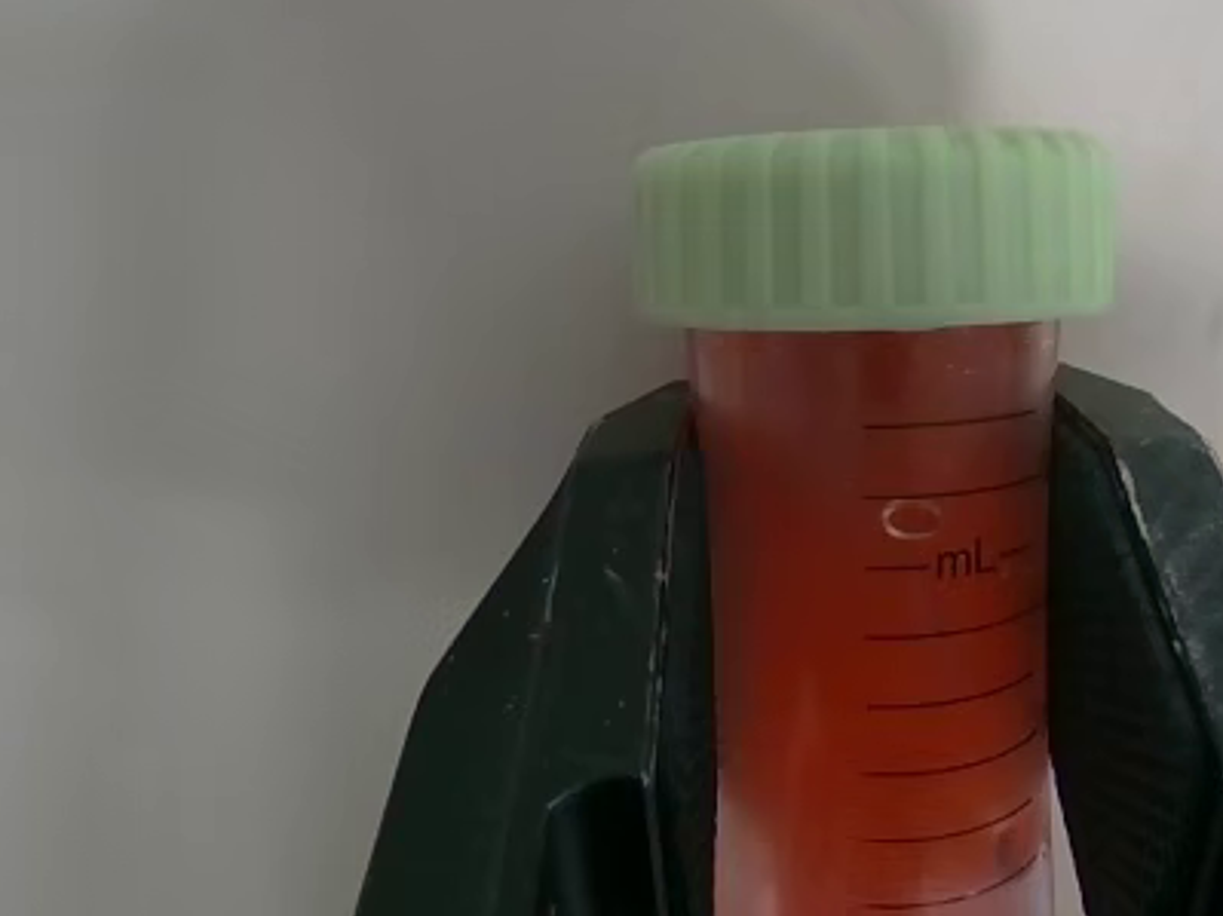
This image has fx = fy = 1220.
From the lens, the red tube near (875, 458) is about 8 centimetres away.
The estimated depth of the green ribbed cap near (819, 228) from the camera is 8 centimetres.
